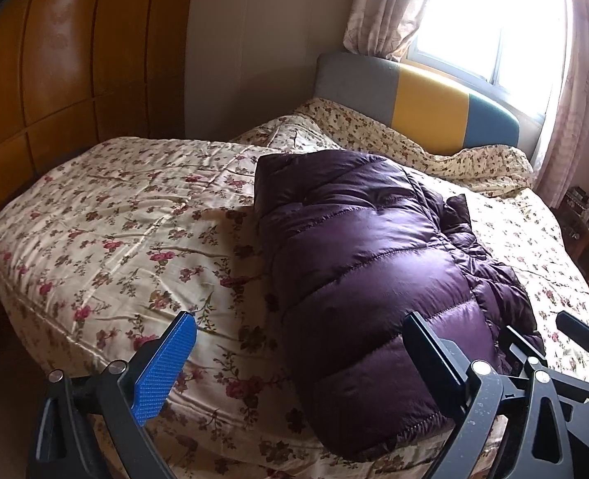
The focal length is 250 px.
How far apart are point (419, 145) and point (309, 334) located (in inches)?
44.70

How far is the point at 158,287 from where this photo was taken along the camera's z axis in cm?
23.7

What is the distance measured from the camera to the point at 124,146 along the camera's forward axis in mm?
578

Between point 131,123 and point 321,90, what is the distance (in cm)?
103.5

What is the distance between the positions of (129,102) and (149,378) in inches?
58.76

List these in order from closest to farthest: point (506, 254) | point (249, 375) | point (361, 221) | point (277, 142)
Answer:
1. point (249, 375)
2. point (361, 221)
3. point (506, 254)
4. point (277, 142)

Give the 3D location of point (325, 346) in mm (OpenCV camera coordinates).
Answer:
(20, 69, 152)

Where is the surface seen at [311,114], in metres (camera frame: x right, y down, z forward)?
(0.073, -0.562, 1.043)

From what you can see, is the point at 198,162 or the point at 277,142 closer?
the point at 198,162

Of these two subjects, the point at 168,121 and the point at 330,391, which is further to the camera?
the point at 168,121

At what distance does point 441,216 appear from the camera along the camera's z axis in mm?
267

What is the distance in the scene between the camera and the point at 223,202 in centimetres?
37.6

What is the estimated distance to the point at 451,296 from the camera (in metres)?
0.155

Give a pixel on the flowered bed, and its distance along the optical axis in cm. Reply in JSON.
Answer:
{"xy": [127, 225], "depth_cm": 31.9}

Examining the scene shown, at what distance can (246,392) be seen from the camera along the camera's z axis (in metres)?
0.174

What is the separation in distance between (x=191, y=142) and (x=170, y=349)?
63.1cm

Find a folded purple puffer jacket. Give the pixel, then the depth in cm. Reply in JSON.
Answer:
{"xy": [374, 266], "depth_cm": 17.5}

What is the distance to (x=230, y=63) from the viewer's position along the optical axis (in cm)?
128.8

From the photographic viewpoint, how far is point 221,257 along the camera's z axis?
0.285m
